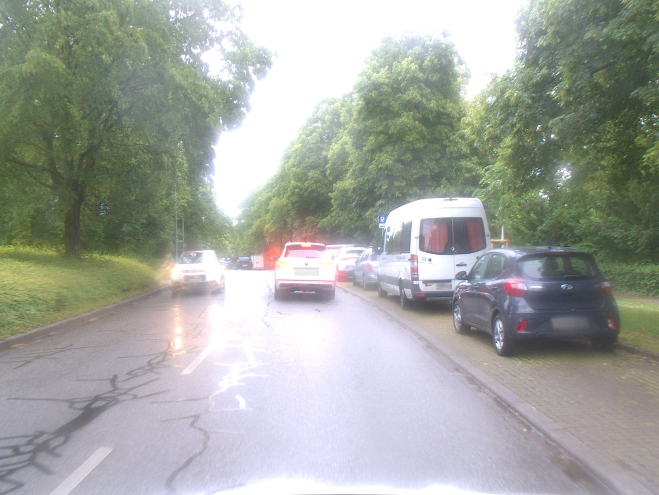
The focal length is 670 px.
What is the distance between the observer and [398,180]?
3777cm

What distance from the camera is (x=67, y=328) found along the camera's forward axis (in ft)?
45.7

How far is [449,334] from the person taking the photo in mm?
11930

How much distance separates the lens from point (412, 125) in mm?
36833

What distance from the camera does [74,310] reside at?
15607mm

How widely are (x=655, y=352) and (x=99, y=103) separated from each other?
1605cm

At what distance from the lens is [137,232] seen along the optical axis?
37691 mm

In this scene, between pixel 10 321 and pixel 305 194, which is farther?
pixel 305 194

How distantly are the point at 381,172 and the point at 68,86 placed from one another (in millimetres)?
22703

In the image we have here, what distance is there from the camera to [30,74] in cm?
1636

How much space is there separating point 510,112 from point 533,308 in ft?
17.9

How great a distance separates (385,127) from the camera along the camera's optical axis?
127ft

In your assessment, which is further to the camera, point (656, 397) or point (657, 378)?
point (657, 378)

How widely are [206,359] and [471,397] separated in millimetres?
3853

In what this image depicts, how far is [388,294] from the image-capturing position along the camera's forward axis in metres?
21.7

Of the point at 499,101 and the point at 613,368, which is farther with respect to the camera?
the point at 499,101

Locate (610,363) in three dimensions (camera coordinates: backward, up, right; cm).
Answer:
(-863, -144, 368)

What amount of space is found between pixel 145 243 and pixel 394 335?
1219 inches

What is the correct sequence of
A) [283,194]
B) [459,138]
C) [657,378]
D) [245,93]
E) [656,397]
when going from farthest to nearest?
[283,194], [459,138], [245,93], [657,378], [656,397]

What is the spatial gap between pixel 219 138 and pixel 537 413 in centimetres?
1466

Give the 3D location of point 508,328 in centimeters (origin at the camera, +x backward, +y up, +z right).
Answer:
(-911, -106, 246)

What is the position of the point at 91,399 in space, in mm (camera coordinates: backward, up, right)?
(-7055, -1516, -2504)

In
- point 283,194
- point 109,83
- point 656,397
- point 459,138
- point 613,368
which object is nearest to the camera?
point 656,397
